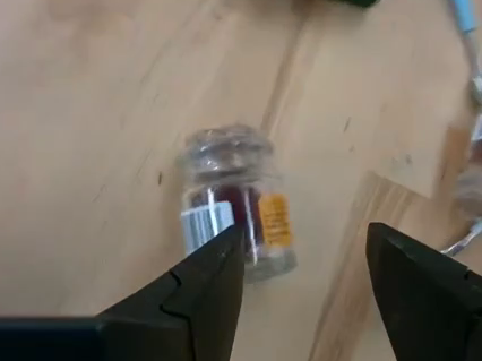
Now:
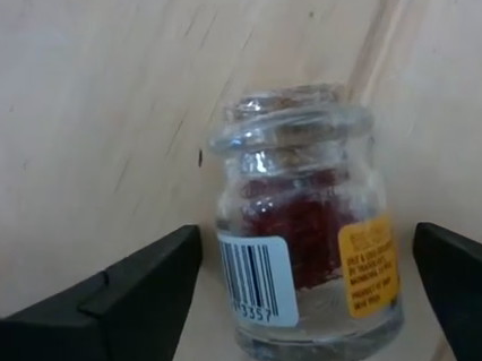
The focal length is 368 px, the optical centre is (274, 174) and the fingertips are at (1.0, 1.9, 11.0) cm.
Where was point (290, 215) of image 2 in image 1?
[230, 191]
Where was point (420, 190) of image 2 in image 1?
[303, 202]
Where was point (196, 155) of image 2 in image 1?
[158, 176]
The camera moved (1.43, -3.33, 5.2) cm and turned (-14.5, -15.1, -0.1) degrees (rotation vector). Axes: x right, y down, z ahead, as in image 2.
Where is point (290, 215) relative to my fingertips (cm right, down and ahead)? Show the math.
Match in image 1: (230, 191)
Lens distortion: small
Without the rotation = (230, 191) rotated by (14.5, 15.1, 0.1) degrees = (328, 96)
Parallax in y = 96 − 215 = -119 px
Pixels from centre = 96 − 174 = -78 px
Depth = (focal length × move down − pixels from centre × move ahead) ÷ parallax = (368 × (-3.33) − (-78) × 5.2) ÷ (-119) = (-1225.44 − (-405.6)) ÷ (-119) = -819.84 ÷ (-119) = 6.9 cm
Right of the camera = (x − centre x) × depth ÷ focal length = (290 − 274) × 6.9 ÷ 368 = 0.3 cm
Down from the camera = (y − centre y) × depth ÷ focal length = (215 − 174) × 6.9 ÷ 368 = 0.8 cm
From the fingertips = (right, down, depth) − fingertips = (0.3, 0.8, 6.9) − (1.0, 1.9, 11.0) = (-0.7, -1.1, -4.1) cm
Is that point where the fingertips would close? no
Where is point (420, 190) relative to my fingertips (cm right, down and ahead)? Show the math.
Match in image 1: (303, 202)
Lens distortion: small
Without the rotation = (303, 202) rotated by (14.5, 15.1, 0.1) degrees = (407, 107)
Parallax in y = 107 − 190 = -83 px
Pixels from centre = 107 − 174 = -67 px
Depth = (focal length × move down − pixels from centre × move ahead) ÷ parallax = (368 × (-3.33) − (-67) × 5.2) ÷ (-83) = (-1225.44 − (-348.4)) ÷ (-83) = -877.04 ÷ (-83) = 10.6 cm
Right of the camera = (x − centre x) × depth ÷ focal length = (420 − 274) × 10.6 ÷ 368 = 4.2 cm
Down from the camera = (y − centre y) × depth ÷ focal length = (190 − 174) × 10.6 ÷ 368 = 0.5 cm
From the fingertips = (right, down, depth) − fingertips = (4.2, 0.5, 10.6) − (1.0, 1.9, 11.0) = (3.2, -1.4, -0.4) cm
Is that point where the fingertips would close? maybe
